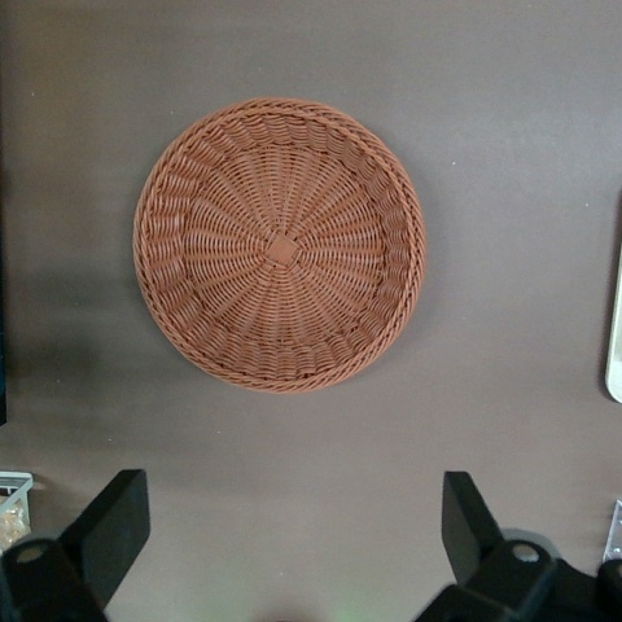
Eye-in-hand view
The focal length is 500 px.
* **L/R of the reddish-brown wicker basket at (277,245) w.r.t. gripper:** left
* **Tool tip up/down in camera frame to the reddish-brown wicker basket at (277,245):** up
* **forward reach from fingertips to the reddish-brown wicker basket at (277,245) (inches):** 15.5
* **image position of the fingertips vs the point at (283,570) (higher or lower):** higher
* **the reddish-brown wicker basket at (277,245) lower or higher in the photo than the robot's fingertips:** higher
